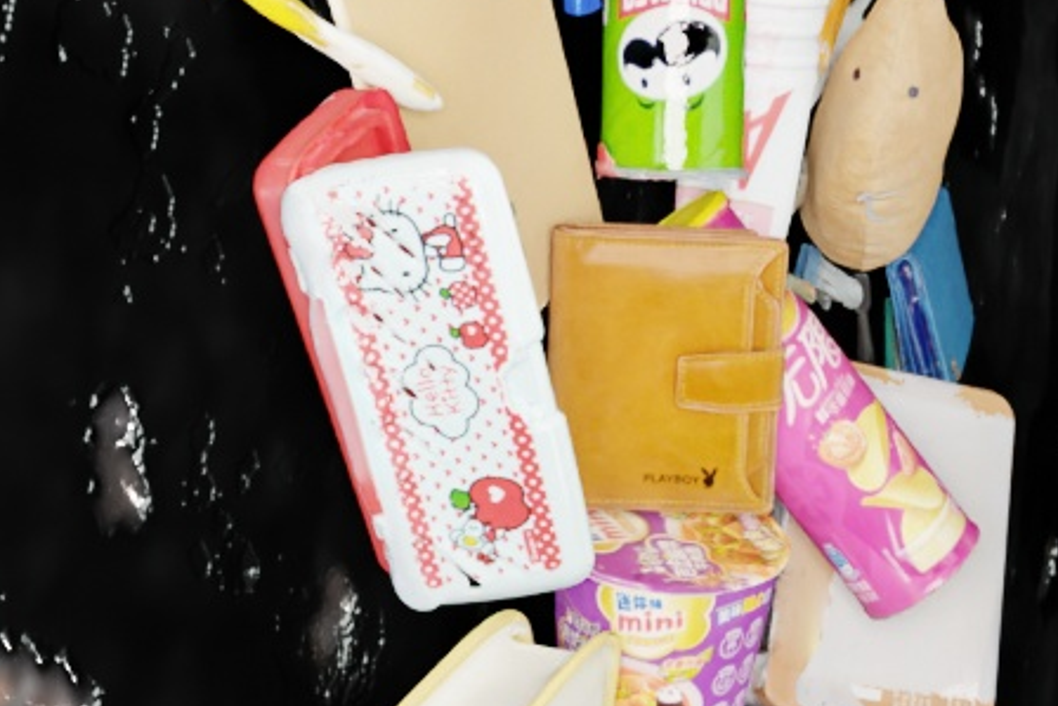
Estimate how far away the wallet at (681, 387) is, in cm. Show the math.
Edges: (666, 227), (666, 510)
True size across the line of sight: about 12.8 cm
Size in pixels = 510 - 227 = 283 px
Focal length: about 2170 px
Distance from the camera = focal length * true size / size in pixels = 2170 * 12.8 / 283 = 98.1 cm
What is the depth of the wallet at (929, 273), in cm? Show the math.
Edges: (942, 190), (947, 382)
True size across the line of sight: about 12.3 cm
Size in pixels = sqrt((947 - 942)^2 + (382 - 190)^2) = 192 px
Distance from the camera = focal length * true size / size in pixels = 2170 * 12.3 / 192 = 139.0 cm
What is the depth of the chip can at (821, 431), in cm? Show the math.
Edges: (661, 223), (934, 591)
True size across the line of sight: about 21.8 cm
Size in pixels = sqrt((934 - 661)^2 + (591 - 223)^2) = 458 px
Distance from the camera = focal length * true size / size in pixels = 2170 * 21.8 / 458 = 103.3 cm
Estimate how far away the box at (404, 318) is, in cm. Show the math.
Edges: (344, 90), (516, 598)
True size across the line of sight: about 20.4 cm
Size in pixels = sqrt((516 - 344)^2 + (598 - 90)^2) = 536 px
Distance from the camera = focal length * true size / size in pixels = 2170 * 20.4 / 536 = 82.6 cm
